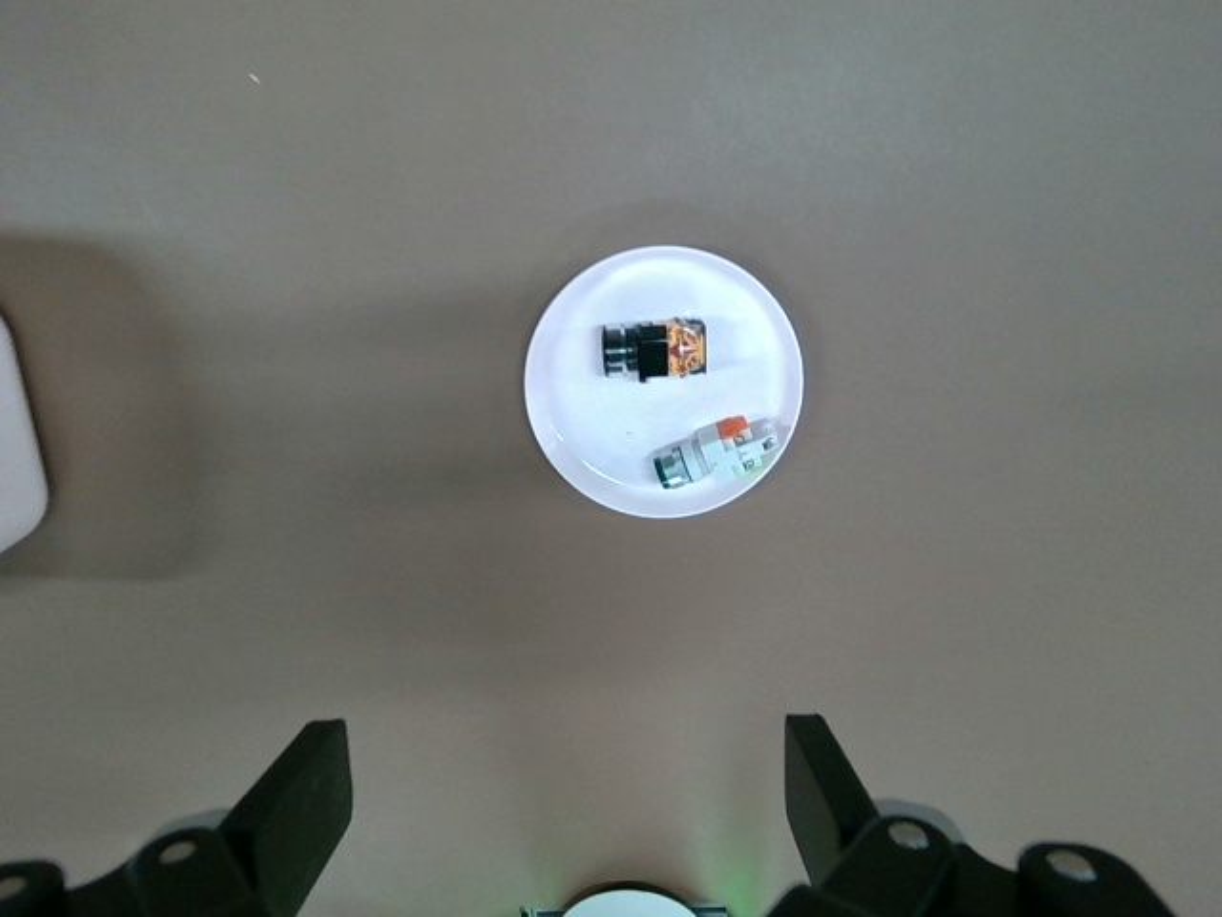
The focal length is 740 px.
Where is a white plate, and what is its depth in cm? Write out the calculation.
Location: (600, 428)
Edge pixels: (526, 382), (802, 382)
Span in the image = 802 - 526 = 276 px
Real span: about 18.4 cm
Distance from the camera = focal length * real span / span in the image = 740 * 18.4 / 276 = 49.3 cm
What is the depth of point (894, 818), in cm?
10.7
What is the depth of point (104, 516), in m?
0.556
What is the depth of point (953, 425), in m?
0.506
